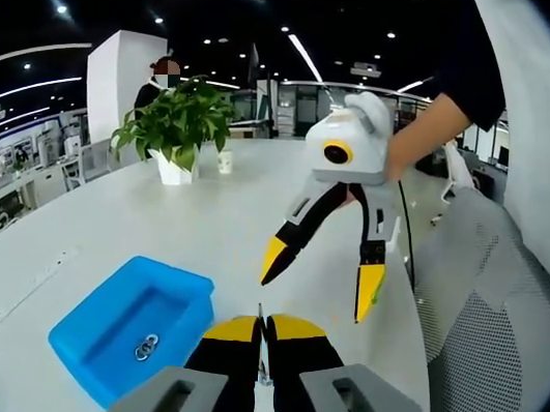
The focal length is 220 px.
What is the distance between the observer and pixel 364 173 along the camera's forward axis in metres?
0.187

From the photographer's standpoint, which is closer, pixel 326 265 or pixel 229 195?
pixel 326 265

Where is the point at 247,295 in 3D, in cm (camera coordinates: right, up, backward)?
(-3.4, -11.1, -25.5)

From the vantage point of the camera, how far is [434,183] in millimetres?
3749

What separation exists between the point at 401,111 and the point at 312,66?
2.626 metres

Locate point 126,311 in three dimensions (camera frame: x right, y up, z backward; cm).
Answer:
(-18.0, -12.7, -20.0)

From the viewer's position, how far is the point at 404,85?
177.69 inches

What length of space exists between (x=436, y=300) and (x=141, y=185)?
844 millimetres

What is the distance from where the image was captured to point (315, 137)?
0.186 m

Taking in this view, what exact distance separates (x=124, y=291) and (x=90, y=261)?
16.6 cm

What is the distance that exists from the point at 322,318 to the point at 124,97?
340.7 cm

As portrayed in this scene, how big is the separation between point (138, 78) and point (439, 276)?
12.181 feet

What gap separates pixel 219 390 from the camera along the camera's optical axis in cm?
4.3

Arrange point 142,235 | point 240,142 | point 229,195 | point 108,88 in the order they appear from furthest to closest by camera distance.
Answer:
point 108,88 → point 240,142 → point 229,195 → point 142,235

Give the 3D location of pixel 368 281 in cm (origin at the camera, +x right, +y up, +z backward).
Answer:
(7.6, -5.9, -15.8)

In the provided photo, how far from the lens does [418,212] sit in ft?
8.018

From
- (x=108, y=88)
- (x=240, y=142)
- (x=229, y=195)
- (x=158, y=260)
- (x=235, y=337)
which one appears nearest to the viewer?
(x=235, y=337)

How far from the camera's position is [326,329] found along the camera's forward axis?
0.207 meters

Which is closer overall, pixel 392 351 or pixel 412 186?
pixel 392 351

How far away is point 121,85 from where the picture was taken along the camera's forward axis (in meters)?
2.150

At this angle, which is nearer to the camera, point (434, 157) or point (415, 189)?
point (415, 189)

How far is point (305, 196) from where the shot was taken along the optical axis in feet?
0.769

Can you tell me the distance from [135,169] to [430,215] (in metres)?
3.107
